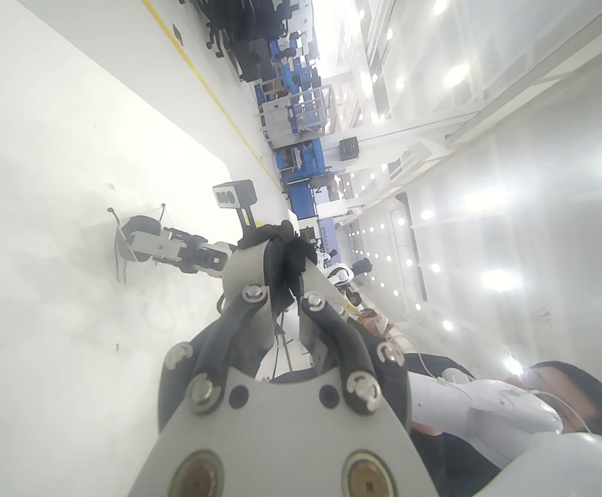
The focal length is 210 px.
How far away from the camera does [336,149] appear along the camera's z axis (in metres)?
5.161

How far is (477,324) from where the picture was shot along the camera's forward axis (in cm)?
423.1

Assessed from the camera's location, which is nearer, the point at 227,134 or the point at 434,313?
the point at 227,134

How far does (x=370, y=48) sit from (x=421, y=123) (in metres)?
2.120

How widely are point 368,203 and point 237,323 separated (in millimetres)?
7162

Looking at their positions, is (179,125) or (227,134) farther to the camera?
(227,134)

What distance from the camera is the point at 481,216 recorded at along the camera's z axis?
13.139ft

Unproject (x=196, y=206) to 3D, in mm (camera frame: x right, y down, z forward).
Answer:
(-222, -96, 498)

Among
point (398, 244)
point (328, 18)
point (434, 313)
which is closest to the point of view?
point (328, 18)

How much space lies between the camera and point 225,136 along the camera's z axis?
8.625 ft

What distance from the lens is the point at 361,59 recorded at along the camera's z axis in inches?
195.99

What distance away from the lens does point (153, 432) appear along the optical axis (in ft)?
0.885

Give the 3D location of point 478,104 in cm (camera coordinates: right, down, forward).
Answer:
(333.3, -251.2, 370.3)

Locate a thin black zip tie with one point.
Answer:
[284,336]

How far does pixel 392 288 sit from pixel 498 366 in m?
2.857

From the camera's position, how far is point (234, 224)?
704 mm

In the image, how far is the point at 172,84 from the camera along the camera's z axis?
170.1 cm

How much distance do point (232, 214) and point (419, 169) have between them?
5775 millimetres
